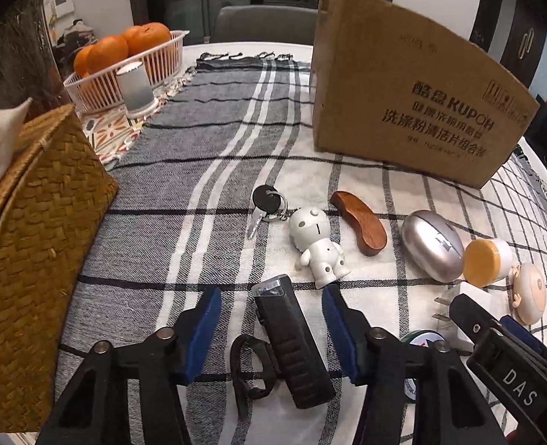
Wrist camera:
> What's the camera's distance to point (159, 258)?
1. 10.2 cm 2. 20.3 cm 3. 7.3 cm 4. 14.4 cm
4
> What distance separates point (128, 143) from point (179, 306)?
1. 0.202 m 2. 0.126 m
1
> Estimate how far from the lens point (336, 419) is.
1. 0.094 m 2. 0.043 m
1
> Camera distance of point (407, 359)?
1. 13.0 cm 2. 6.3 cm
2
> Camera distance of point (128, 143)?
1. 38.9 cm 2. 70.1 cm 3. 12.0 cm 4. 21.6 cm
4
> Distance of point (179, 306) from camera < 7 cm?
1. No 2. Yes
1
